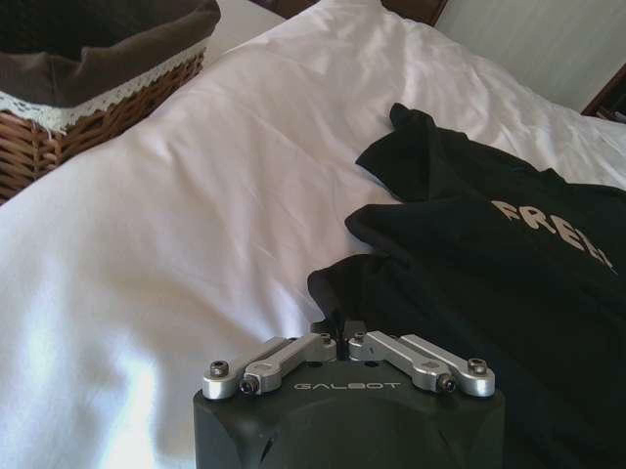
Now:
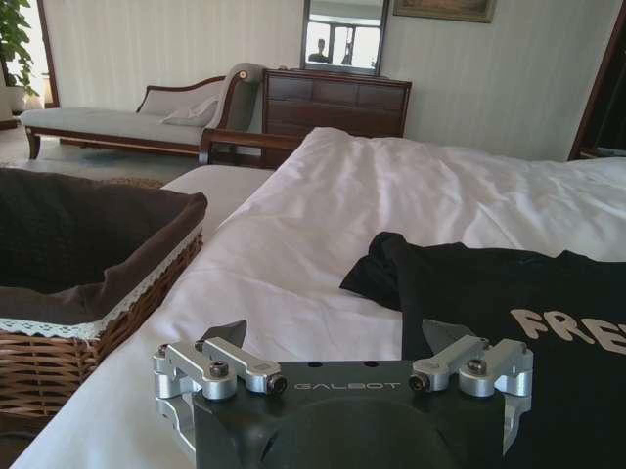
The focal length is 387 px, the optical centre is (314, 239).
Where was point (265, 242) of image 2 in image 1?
[282, 86]
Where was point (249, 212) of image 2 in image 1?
[267, 47]
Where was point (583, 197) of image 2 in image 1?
[594, 156]
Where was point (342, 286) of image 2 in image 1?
[358, 162]
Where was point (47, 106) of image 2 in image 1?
out of view
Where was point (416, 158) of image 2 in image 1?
[448, 57]
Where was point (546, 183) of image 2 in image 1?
[564, 129]
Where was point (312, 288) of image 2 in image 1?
[325, 155]
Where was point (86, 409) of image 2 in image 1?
[44, 209]
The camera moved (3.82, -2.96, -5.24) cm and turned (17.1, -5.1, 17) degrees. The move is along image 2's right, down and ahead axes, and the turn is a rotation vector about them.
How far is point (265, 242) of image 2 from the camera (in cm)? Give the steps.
In image 1: (282, 86)
Lens distortion: small
Without the rotation = (282, 86) rotated by (-17.1, 5.1, -17) degrees = (293, 218)
Shift in x = 293 − 265 = 28 px
Pixels from centre = 293 − 314 = -21 px
Depth = (focal length × move right − pixels from centre × move ahead) / shift = (387 × 3.82 − (-21) × (-5.24)) / 28 = (1478.34 − 110.04) / 28 = 1368.3 / 28 = 48.9 cm
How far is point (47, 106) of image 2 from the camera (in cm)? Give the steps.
In image 1: out of view, so can't triangulate
Depth ≈ 382.4 cm
